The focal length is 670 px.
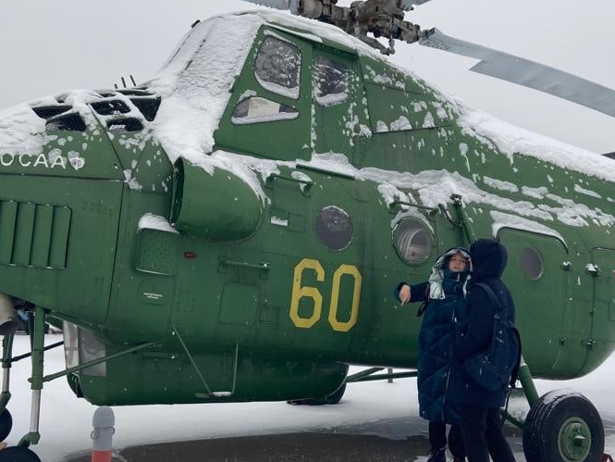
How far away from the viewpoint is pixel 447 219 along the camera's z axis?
6.81 metres

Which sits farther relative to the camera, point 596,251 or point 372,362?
point 596,251

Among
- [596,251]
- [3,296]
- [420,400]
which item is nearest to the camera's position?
[3,296]

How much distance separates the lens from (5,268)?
4787 mm

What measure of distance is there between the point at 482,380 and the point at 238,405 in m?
6.01

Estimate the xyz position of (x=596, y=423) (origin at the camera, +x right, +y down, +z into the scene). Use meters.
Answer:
(2.75, 1.83, 6.33)

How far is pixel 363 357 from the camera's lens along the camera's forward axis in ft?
20.7

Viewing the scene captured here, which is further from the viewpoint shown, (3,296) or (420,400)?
(420,400)

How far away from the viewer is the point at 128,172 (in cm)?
516

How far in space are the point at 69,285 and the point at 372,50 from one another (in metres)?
3.86

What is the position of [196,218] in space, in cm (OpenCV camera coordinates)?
(-84, -9, 508)

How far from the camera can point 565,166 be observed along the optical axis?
8.12 m

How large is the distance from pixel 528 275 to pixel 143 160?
4.21m

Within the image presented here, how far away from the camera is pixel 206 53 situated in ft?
19.9

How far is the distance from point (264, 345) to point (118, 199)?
1.75 metres

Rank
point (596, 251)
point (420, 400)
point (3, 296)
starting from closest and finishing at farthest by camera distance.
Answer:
point (3, 296) → point (420, 400) → point (596, 251)

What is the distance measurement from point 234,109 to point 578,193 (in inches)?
178

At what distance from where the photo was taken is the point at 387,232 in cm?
640

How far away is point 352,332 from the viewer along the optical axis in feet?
20.1

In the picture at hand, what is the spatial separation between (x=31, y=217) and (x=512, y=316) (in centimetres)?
374

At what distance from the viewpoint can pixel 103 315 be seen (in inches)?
200

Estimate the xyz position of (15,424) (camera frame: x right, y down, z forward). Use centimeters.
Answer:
(-354, 234, 798)

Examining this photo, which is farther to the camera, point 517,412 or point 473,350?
point 517,412
